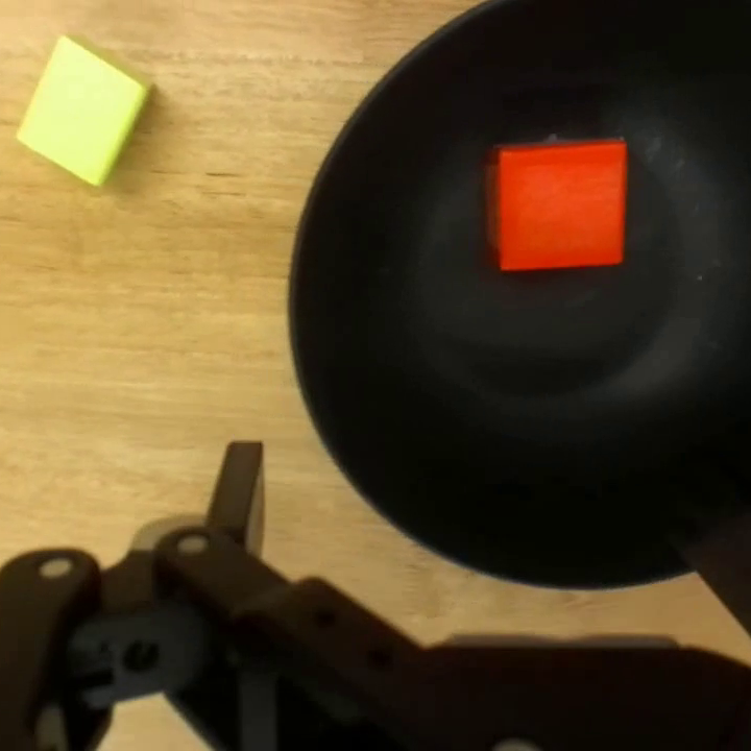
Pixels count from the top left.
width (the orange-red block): 3.9 centimeters.
